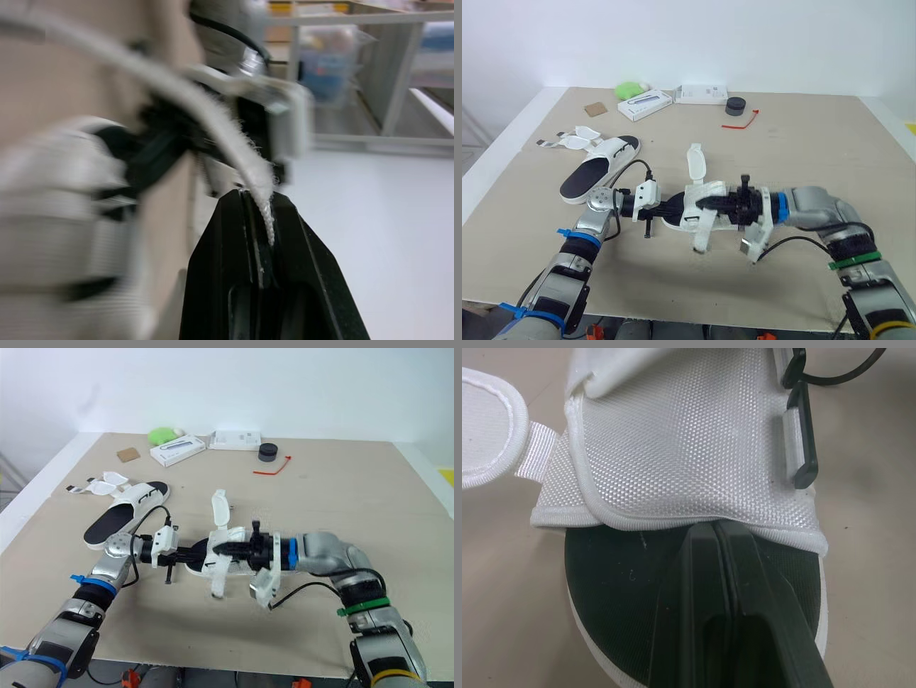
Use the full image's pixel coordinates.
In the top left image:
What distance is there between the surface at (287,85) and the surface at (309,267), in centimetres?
12.4 cm.
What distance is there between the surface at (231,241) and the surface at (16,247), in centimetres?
7.9 cm.
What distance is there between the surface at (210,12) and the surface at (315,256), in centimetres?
22.4 cm.
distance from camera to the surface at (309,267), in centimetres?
6.0 cm.
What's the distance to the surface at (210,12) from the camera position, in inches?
8.9 in.
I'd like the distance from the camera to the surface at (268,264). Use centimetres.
6.3 cm.
